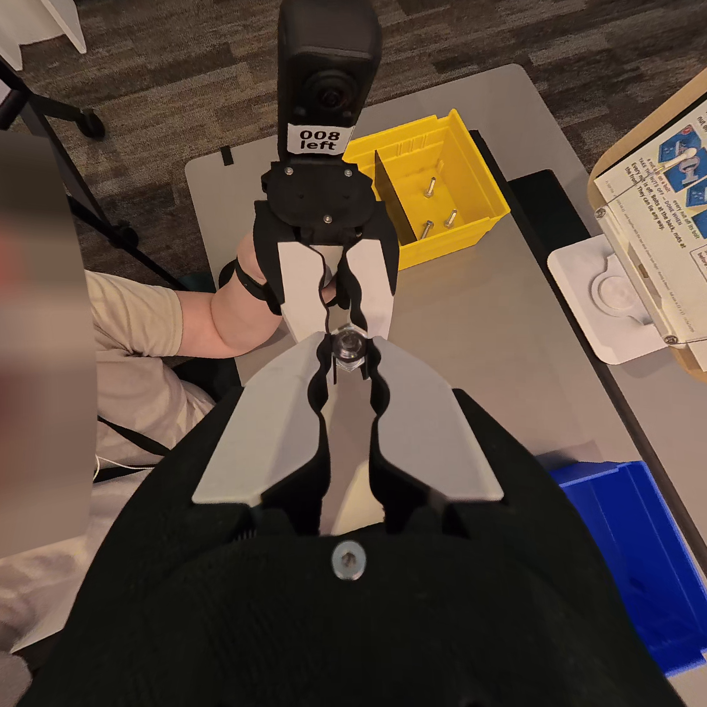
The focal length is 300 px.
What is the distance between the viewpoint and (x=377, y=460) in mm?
73

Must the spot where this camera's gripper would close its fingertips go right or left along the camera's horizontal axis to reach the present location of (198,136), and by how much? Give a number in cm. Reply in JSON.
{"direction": "left", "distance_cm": 79.4}

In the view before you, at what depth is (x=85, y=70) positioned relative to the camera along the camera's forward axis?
163.3 cm

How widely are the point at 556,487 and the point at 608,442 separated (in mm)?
562

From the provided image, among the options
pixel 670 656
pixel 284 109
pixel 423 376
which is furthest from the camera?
pixel 670 656

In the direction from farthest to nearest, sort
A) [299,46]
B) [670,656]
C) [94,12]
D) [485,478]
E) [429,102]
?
1. [94,12]
2. [429,102]
3. [670,656]
4. [299,46]
5. [485,478]

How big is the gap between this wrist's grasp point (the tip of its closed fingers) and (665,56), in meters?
2.722

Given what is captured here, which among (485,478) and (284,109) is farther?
(284,109)

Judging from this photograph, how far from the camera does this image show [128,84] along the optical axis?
1604 millimetres

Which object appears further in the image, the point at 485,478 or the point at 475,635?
the point at 485,478

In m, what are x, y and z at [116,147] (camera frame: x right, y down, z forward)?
(-1.210, -1.053, 1.513)

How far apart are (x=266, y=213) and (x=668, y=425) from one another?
67.2cm

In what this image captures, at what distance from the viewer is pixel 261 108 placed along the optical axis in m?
1.556

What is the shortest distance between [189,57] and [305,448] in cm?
245.2

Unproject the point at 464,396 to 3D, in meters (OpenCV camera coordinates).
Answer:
(0.035, 0.014, 0.093)

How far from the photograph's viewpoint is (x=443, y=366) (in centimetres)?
51.1

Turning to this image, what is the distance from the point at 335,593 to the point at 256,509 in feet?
0.080

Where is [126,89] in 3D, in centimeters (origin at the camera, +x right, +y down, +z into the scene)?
(-122.3, -142.3, 159.8)

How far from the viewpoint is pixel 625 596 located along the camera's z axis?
42.6cm

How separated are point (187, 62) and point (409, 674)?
2468 millimetres

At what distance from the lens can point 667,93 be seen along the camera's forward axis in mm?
1534

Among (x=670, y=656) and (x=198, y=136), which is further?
(x=198, y=136)

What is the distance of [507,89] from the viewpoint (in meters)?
0.635

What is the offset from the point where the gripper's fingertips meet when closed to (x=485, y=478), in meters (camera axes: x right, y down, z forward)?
(0.032, 0.035, -0.078)

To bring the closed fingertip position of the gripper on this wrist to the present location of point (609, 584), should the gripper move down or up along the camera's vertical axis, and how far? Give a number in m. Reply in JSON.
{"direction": "down", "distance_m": 0.046}

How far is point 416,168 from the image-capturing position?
57.9 cm
